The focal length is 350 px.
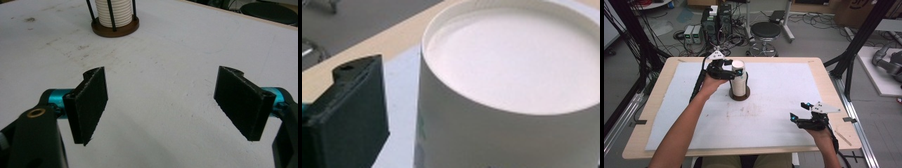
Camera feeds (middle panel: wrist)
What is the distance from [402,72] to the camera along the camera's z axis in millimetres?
386

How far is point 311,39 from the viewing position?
1467 mm

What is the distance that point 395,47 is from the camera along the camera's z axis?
1.449 ft

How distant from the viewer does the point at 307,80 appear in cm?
38.9

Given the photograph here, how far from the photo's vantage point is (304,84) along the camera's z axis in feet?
1.26

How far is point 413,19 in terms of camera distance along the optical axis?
50.2 cm

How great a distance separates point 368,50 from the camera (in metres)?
0.44
